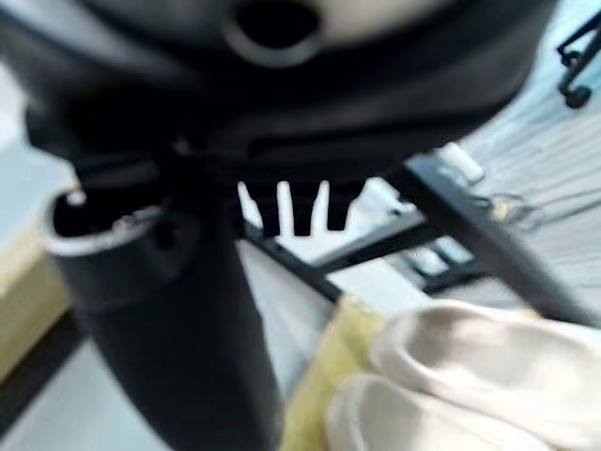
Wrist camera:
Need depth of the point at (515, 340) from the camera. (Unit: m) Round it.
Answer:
about 0.18 m
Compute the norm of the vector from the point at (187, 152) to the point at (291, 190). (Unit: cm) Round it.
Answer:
about 7 cm
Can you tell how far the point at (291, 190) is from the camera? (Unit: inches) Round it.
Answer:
about 4 in
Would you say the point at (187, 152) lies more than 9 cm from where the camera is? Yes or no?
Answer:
no
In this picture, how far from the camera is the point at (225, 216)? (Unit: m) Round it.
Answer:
about 0.06 m
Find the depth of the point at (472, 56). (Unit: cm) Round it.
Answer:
about 4 cm
